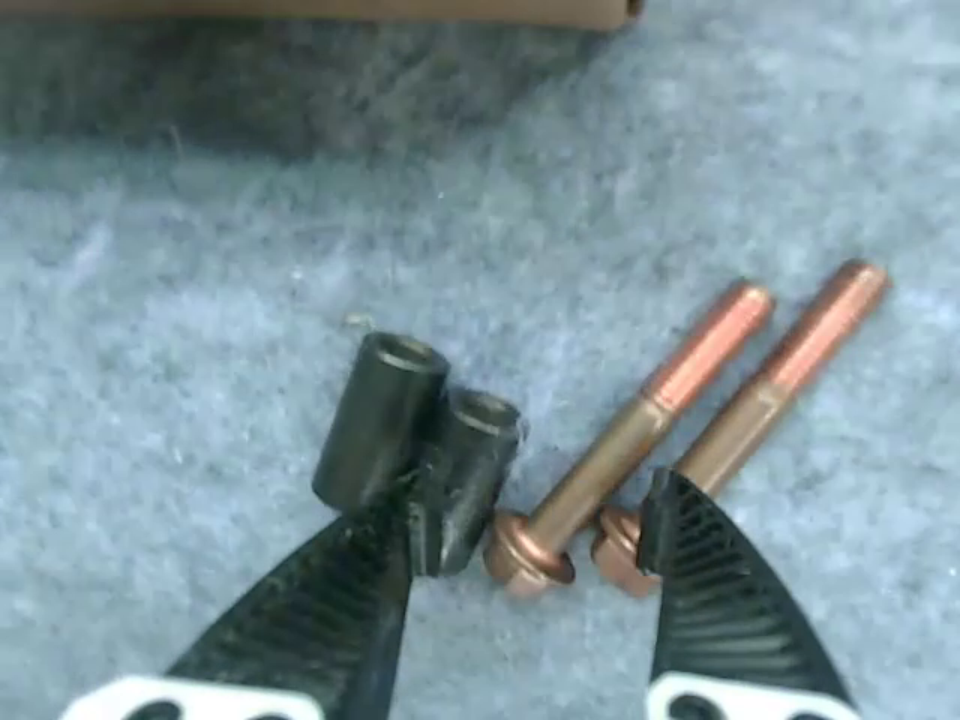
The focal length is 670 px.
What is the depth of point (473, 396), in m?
0.134
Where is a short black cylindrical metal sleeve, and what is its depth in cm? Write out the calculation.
Position in the image: (398, 375)
Endpoints: (336, 409), (421, 440)
Size in the image = sqrt((421 - 336)^2 + (440 - 409)^2) = 90 px
Real size: about 1.7 cm
Distance = focal length * real size / size in the image = 670 * 1.7 / 90 = 12.7 cm
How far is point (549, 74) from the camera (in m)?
0.122
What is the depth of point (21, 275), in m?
0.147
